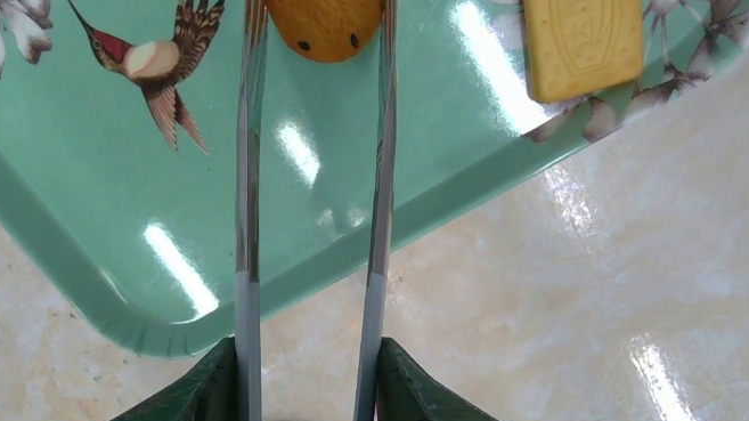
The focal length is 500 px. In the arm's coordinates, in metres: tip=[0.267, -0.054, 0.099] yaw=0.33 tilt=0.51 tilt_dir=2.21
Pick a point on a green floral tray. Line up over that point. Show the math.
Green floral tray: at (76, 119)
Where the gripper would land: (340, 264)
Error right in the image ≈ -0.118 m
Error up in the image ≈ 0.056 m
Image right, in the arm's axes = (cos(yaw), sin(yaw)) = (cos(0.33), sin(0.33)) = (0.946, 0.324)
Image up, in the arm's axes = (-sin(yaw), cos(yaw)) = (-0.324, 0.946)
Move = error right × image right + error up × image up = -0.118 × (0.946, 0.324) + 0.056 × (-0.324, 0.946) = (-0.130, 0.015) m
New position = tip + move = (0.267, -0.054) + (-0.130, 0.015) = (0.137, -0.039) m
Length of the move = √((-0.130)² + 0.015²) = 0.131 m
Already lined up (within 0.02 m)? 0.131 ≥ 0.02, so no
